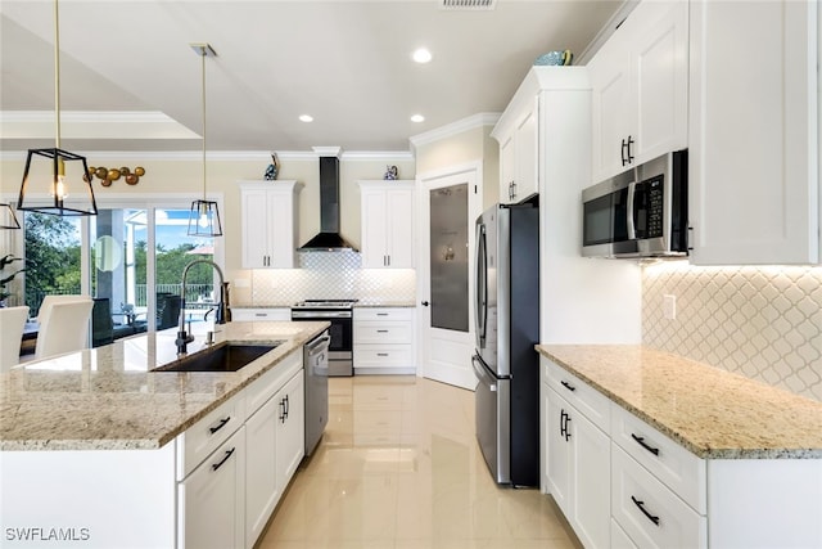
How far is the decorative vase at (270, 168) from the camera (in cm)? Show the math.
Edge pixels: (275, 152), (269, 181)
True span ≈ 38.9 cm
Span in pixels = √((275 − 269)² + (181 − 152)²) = 30 px
Focal length ≈ 390 px
Distance from the camera = focal length × true span ÷ span in pixels = 390 × 38.9 ÷ 30 = 505.7 cm
